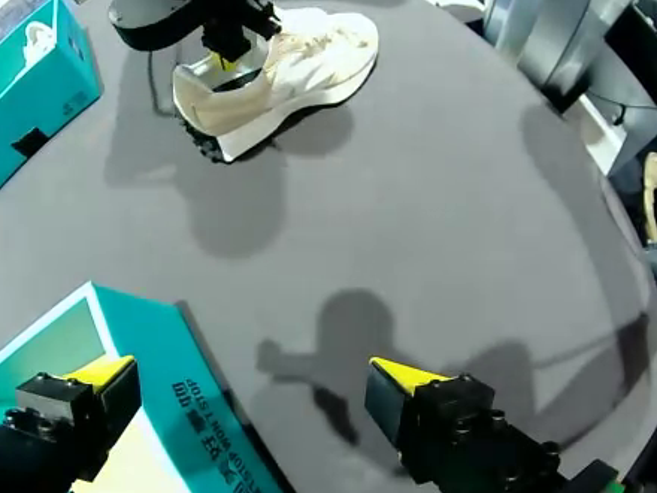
How much further from the lens than the point at (172,6) is the point at (205,111)? Roughly is fine.
=> by 13 centimetres
Which is closest to the camera between the point at (242,102) and the point at (417,108)?
=> The point at (242,102) sits closer.
Of the two, the point at (27,190) and the point at (54,311), which is closest to the camera?
=> The point at (54,311) is nearer.
How far does the point at (181,123) lie from the point of view of this shot? Roughly is fine.
=> Looks like 36 centimetres.
Based on this photo, what's the distance between the point at (27,190) and the point at (54,311)? Roughly is fine.
=> Approximately 38 centimetres.
